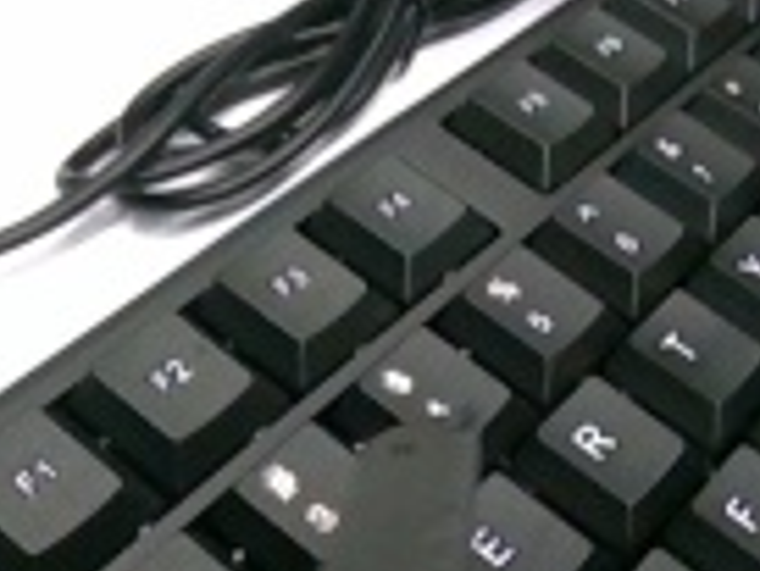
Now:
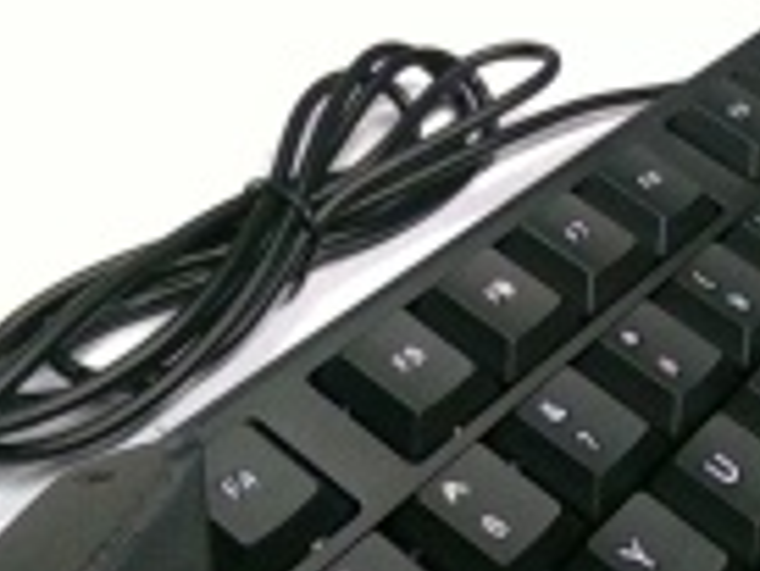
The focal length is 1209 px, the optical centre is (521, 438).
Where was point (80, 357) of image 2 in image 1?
[216, 120]
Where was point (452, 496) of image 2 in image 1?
[585, 216]
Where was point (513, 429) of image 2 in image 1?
[633, 165]
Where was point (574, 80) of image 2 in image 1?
out of view
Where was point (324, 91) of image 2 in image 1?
out of view
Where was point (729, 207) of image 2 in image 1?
out of view
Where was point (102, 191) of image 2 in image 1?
out of view
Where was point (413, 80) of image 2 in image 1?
out of view
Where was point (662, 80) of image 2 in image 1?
out of view
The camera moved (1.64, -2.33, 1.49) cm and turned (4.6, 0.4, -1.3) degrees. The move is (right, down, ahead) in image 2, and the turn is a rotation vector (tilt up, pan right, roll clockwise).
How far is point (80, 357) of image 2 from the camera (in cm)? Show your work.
Same point in image 1: (216, 120)
Lens distortion: small
With the camera's turn undone = (216, 120) rotated by (-4.6, -0.4, 1.3) degrees = (219, 215)
Parallax in y = 215 - 357 = -142 px
Pixels from centre = 215 - 438 = -223 px
Depth = (focal length * move down - pixels from centre * move ahead) / parallax = (1209 * (-2.33) - (-223) * 1.49) / (-142) = (-2816.97 - (-332.27)) / (-142) = -2484.7 / (-142) = 17.5 cm
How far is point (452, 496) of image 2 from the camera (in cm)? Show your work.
Same point in image 1: (585, 216)
Lens distortion: small
With the camera's turn undone = (585, 216) rotated by (-4.6, -0.4, 1.3) degrees = (580, 317)
Parallax in y = 317 - 496 = -179 px
Pixels from centre = 317 - 438 = -121 px
Depth = (focal length * move down - pixels from centre * move ahead) / parallax = (1209 * (-2.33) - (-121) * 1.49) / (-179) = (-2816.97 - (-180.29)) / (-179) = -2636.68 / (-179) = 14.7 cm
